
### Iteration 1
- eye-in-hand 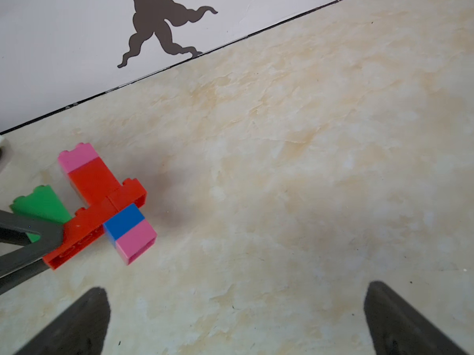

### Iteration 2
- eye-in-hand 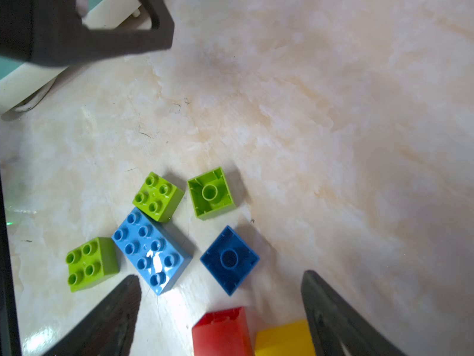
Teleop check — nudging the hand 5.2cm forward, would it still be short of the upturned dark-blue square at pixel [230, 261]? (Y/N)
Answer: N
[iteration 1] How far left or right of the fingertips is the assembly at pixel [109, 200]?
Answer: It's 12.2cm left.
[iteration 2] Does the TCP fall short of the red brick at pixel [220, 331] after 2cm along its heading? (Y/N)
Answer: N
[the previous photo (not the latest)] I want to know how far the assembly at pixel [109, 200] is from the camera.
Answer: Close to 25.2cm.
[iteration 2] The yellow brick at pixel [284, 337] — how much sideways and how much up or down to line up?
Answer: You'd go 3.9cm right and 5.3cm down.
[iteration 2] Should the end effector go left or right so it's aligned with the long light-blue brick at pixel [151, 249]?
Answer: Left, that's it.
